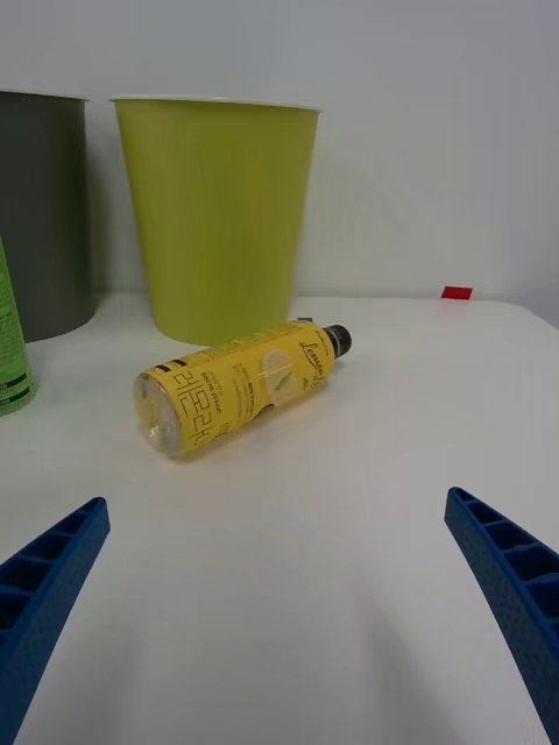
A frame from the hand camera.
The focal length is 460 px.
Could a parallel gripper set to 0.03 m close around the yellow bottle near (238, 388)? Nope.
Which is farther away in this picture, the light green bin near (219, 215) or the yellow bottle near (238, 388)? The light green bin.
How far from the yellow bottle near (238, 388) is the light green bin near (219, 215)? 18.2 cm.
